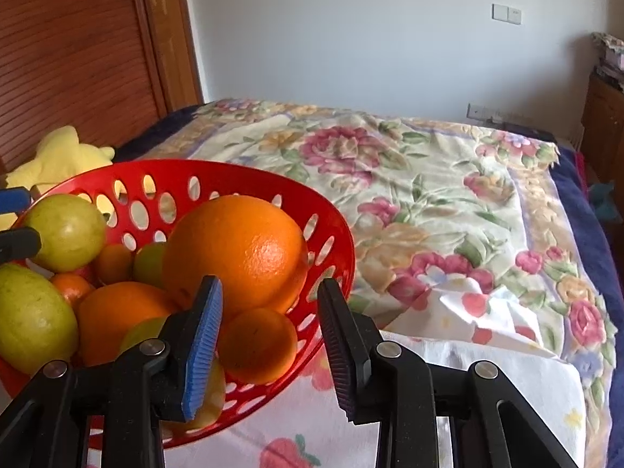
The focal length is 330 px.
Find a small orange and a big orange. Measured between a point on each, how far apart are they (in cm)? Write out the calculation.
Small orange: at (258, 342), depth: about 13.4 cm
Big orange: at (240, 240), depth: about 16.4 cm
Offset across the image: about 4.2 cm
Depth offset = 16.4 - 13.4 = 3.0 cm
Distance = sqrt(offset across the image^2 + depth offset^2) = sqrt(4.2^2 + 3.0^2) = 5.2 cm
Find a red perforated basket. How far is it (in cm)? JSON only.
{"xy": [135, 189], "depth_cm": 27.4}
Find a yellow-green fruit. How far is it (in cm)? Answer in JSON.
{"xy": [69, 225], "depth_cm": 19.5}
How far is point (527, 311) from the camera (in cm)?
42.5
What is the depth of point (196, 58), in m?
2.109
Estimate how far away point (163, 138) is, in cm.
108.7
